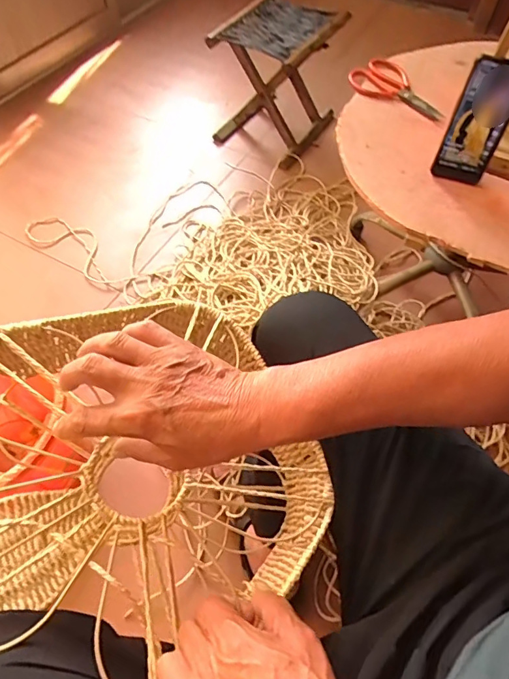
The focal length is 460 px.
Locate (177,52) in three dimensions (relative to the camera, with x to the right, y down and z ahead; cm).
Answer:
(-25.7, -95.4, 151.1)

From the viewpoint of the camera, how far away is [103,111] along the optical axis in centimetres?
131.4

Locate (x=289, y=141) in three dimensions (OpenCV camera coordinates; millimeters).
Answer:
(97, -554, 1272)

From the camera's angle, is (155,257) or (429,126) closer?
(429,126)

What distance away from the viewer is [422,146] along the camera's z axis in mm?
726

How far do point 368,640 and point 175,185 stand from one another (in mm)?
1162

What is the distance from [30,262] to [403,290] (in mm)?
905

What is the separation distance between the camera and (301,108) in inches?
51.84

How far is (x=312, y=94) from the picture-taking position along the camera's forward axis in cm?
126.2

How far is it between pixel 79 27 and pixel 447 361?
65.00 inches

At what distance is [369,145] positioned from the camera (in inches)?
27.97

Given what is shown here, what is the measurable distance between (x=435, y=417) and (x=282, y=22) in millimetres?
1124

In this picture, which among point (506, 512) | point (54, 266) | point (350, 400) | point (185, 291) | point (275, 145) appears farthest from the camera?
point (275, 145)

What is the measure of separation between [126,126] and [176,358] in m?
1.205

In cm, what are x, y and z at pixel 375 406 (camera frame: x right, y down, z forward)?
(9.0, 5.0, 33.8)

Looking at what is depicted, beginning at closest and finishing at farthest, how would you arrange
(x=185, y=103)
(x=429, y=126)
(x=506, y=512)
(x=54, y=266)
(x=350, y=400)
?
1. (x=350, y=400)
2. (x=506, y=512)
3. (x=429, y=126)
4. (x=54, y=266)
5. (x=185, y=103)

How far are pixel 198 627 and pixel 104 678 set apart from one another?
72 millimetres

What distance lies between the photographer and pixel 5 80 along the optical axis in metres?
1.345

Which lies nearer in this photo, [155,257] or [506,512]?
[506,512]

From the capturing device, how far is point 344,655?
1.211ft

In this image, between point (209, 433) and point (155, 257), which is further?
point (155, 257)

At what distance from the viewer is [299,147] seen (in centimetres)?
126.8

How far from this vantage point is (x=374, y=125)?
723 mm
